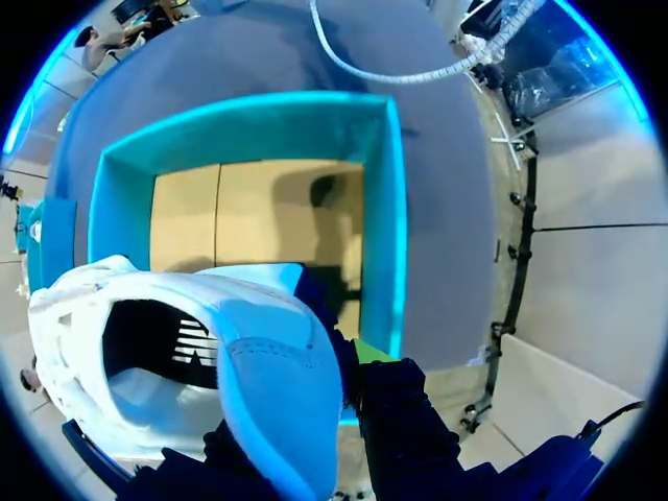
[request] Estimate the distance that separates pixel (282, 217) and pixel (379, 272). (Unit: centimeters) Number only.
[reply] 15.6
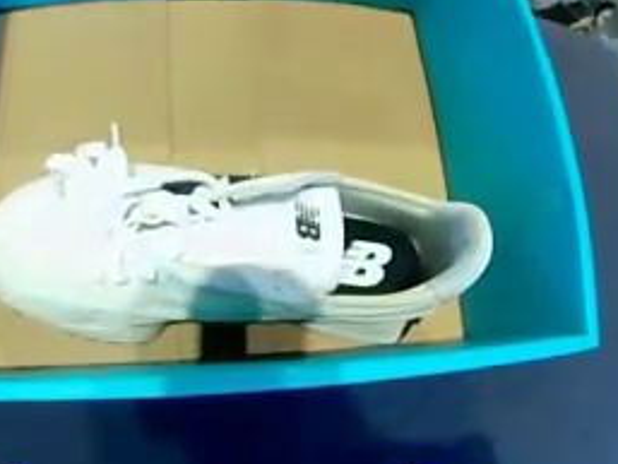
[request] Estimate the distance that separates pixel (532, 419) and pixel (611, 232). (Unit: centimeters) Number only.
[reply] 20.7
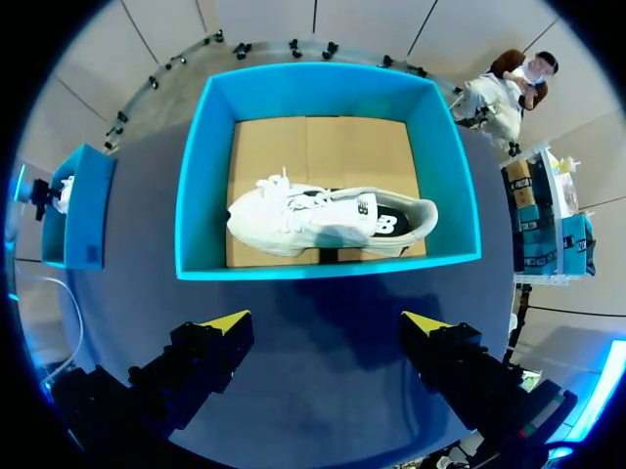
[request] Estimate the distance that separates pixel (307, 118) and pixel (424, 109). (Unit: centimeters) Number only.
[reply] 22.4
